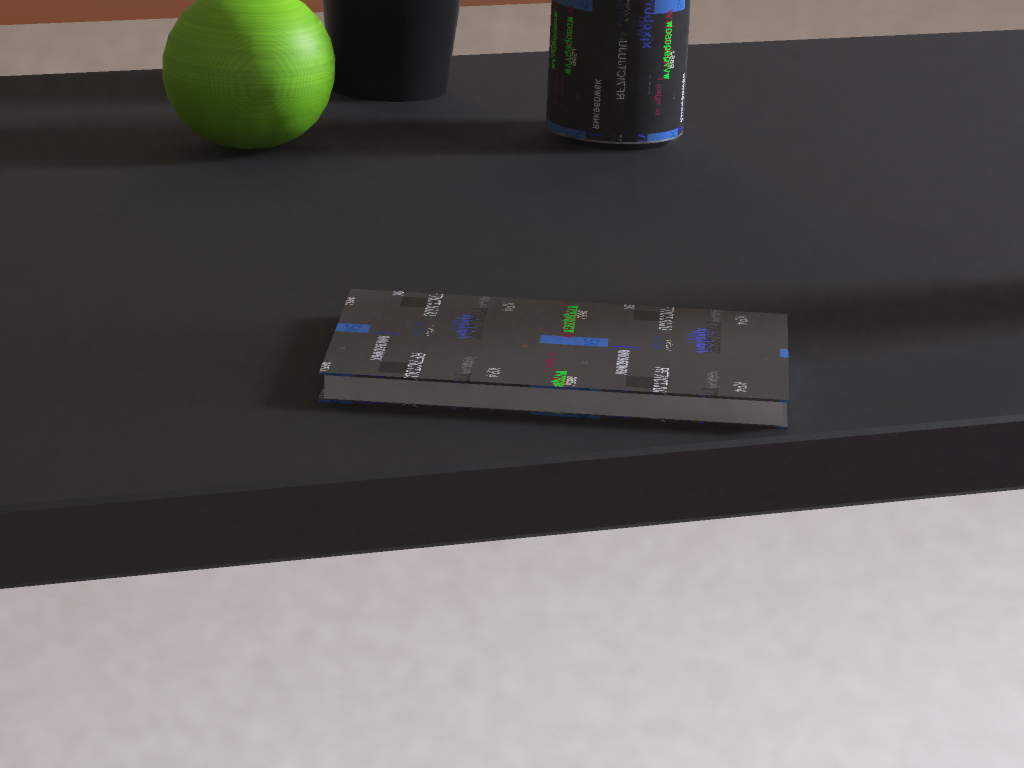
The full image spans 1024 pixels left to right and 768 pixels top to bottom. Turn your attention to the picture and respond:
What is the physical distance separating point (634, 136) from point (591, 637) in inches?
77.66

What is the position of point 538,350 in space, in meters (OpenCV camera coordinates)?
(0.010, -0.013, 1.496)

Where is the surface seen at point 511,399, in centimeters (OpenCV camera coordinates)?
(0.0, 0.6, 145.5)

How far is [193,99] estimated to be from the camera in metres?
1.807

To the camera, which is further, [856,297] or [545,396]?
[856,297]

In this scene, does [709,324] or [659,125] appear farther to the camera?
[659,125]

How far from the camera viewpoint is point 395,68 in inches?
76.38

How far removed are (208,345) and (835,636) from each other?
2365 mm

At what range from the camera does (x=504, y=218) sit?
68.25 inches

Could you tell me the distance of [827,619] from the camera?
388.0 centimetres

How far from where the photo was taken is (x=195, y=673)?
3.664 m

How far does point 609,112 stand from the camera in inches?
73.19

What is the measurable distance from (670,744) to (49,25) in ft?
10.392

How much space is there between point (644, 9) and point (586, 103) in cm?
5.3

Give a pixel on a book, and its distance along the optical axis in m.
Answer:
(559,359), 1.485 m

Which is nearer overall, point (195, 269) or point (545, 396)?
point (545, 396)

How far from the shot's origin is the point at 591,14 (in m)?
1.849

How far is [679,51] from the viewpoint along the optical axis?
1.867 m
